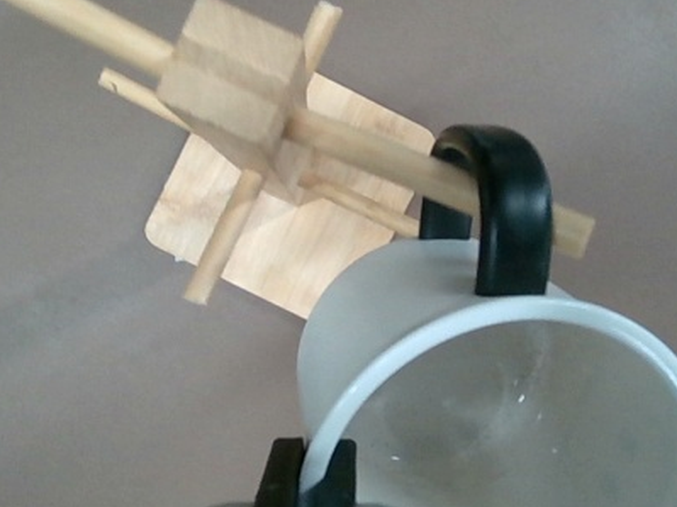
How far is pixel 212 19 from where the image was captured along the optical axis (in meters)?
0.14

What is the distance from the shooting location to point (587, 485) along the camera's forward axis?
191 millimetres

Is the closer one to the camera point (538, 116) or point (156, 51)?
point (156, 51)

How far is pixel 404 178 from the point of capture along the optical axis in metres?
0.16

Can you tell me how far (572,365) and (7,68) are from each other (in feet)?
1.44

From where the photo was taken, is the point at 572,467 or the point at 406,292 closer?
the point at 406,292

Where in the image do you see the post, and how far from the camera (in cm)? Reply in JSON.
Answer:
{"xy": [229, 87], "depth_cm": 14.1}

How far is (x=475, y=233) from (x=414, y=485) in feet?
0.43

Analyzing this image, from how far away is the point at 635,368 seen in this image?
168mm

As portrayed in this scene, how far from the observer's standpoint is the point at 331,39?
0.48m

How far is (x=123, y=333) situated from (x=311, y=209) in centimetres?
16.3

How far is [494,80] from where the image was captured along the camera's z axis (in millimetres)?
480

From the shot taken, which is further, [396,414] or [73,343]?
[73,343]

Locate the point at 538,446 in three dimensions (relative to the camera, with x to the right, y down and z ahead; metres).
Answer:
(0.066, 0.063, 0.213)

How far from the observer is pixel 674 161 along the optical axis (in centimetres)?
48.6

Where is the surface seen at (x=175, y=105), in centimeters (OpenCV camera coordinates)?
(-3.5, -3.1, 14.1)

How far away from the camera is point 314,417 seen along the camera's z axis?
0.15 metres
